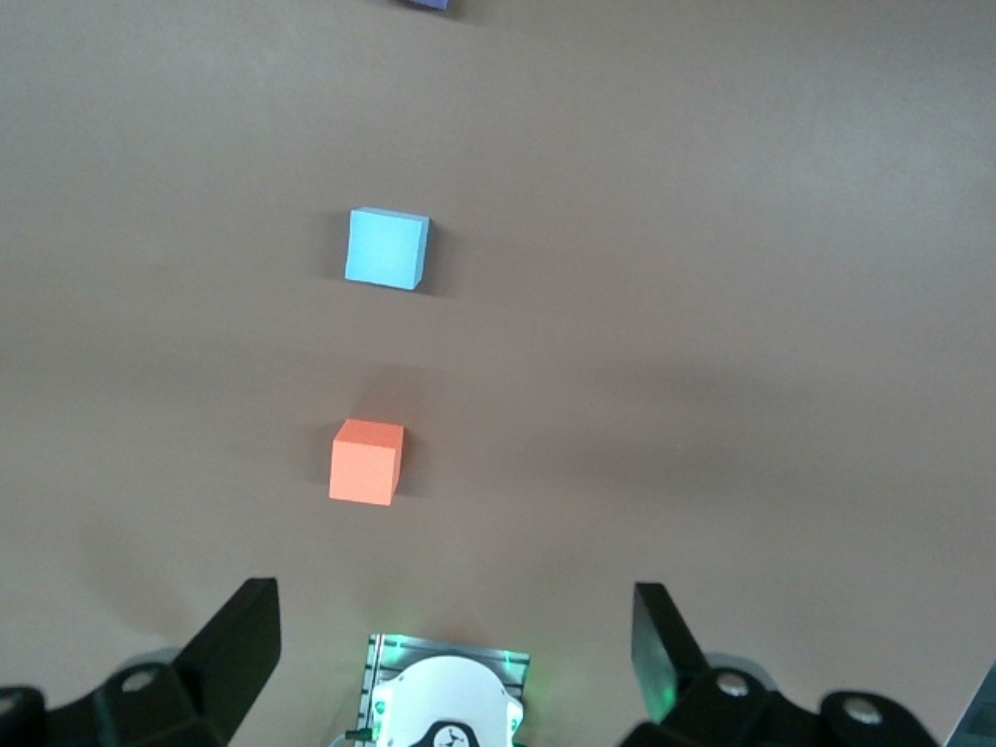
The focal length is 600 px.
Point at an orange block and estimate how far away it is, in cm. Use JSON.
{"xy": [366, 461], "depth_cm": 57.9}
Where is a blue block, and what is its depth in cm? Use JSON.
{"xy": [386, 248], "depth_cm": 51.5}
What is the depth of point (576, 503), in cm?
66.3
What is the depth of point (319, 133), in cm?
54.2
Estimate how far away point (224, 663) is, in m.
0.12
